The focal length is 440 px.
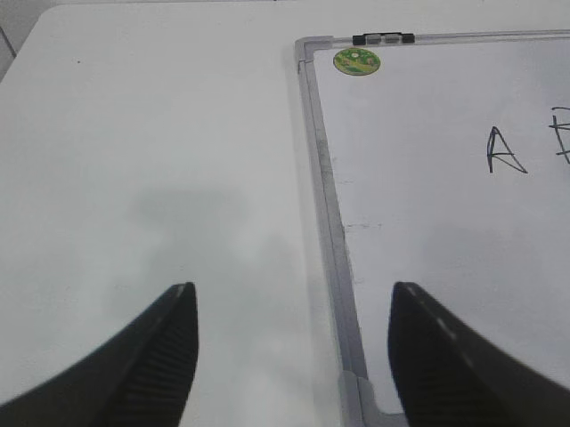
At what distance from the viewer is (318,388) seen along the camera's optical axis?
29.0 centimetres

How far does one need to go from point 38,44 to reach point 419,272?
0.511 m

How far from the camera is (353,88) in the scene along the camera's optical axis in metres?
0.475

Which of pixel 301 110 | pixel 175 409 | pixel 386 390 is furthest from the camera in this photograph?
pixel 301 110

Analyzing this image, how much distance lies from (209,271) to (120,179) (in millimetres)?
132

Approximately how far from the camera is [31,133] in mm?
439

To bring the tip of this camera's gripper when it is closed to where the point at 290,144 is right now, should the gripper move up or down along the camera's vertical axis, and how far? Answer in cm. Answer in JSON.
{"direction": "up", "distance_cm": 8.5}

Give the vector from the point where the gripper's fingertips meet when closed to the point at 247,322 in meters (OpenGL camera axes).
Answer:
(-0.030, -0.058, -0.197)

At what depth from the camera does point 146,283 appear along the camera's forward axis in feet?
1.105

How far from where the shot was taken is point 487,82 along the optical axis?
1.581 feet

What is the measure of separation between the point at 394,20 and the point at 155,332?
0.573 metres

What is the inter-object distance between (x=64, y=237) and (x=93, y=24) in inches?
13.10

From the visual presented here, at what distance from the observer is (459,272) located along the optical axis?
1.112 ft

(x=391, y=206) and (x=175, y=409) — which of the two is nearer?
(x=175, y=409)

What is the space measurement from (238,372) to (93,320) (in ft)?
0.369

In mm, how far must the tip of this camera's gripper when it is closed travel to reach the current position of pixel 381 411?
196

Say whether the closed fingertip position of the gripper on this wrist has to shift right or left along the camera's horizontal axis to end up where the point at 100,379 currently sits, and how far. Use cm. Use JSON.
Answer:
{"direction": "left", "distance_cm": 3.3}

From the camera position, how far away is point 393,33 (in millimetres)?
534

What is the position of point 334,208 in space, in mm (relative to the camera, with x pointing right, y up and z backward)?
(43, -8, -378)

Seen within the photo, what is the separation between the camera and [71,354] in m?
0.304

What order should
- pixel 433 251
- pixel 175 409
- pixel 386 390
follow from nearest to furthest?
pixel 175 409 → pixel 386 390 → pixel 433 251

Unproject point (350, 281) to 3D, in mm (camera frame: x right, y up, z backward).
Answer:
(50, -63, -334)

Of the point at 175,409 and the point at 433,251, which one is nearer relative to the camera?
the point at 175,409

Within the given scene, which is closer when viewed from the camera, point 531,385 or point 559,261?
point 531,385

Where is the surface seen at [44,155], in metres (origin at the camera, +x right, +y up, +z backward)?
(-0.228, 0.042, -0.420)

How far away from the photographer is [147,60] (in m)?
0.518

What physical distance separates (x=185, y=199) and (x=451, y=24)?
0.416m
